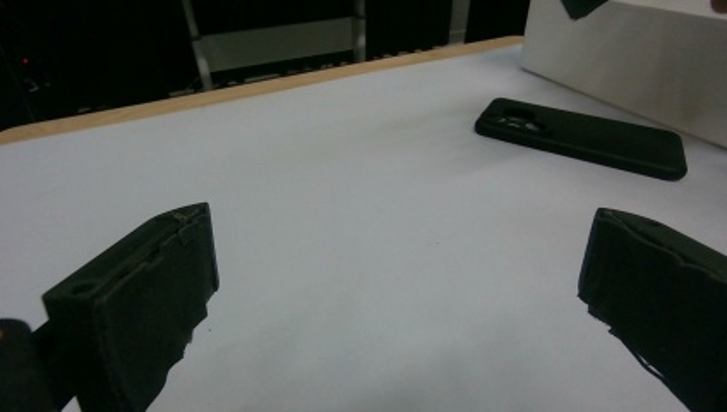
range to the phone seen at <582, 138> (cm): 31.5
shallower of pixel <599, 184> and pixel <499, 110>: pixel <599, 184>
camera range to pixel <187, 227> (cm): 7.7
larger camera distance pixel <383, 47> or pixel <477, 237>: pixel <383, 47>
